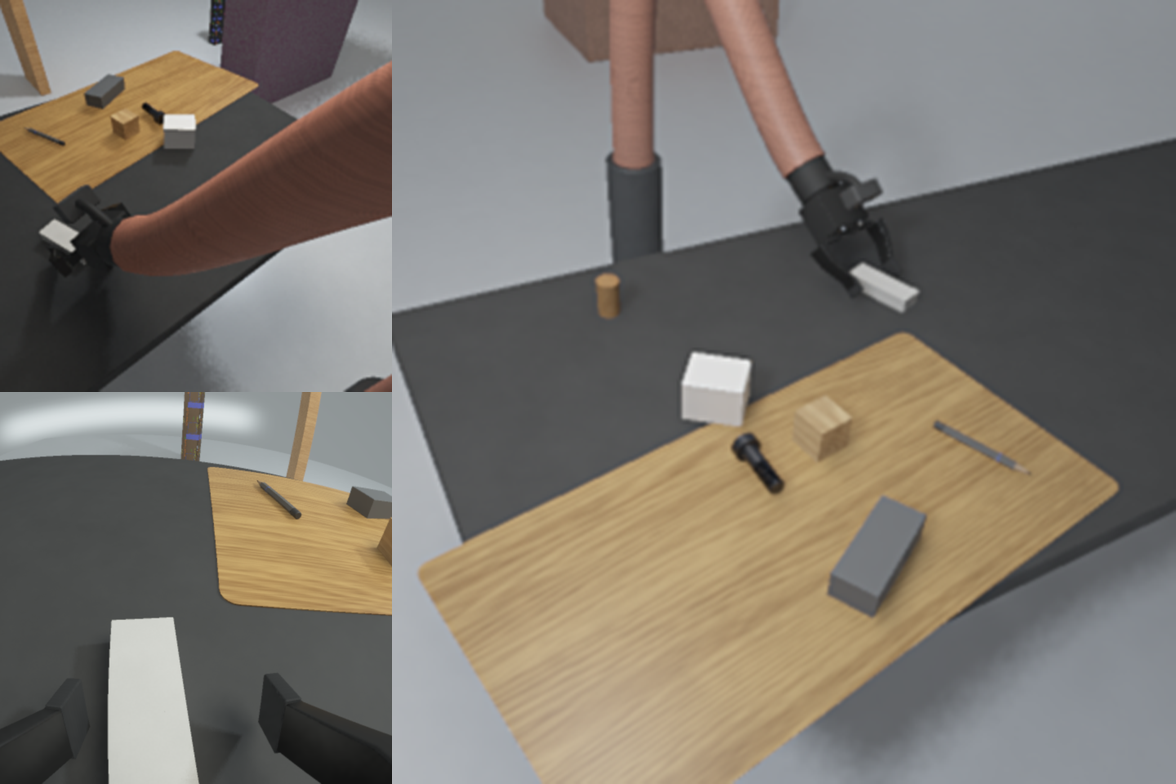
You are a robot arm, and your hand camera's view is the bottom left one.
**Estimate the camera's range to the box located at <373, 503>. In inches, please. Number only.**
12.7

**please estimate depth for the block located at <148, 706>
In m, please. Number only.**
0.097

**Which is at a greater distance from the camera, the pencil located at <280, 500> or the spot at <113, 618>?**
pencil located at <280, 500>

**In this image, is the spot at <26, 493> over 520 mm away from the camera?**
no

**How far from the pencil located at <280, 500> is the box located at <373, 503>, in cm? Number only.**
16.6

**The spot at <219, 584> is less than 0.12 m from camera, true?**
no

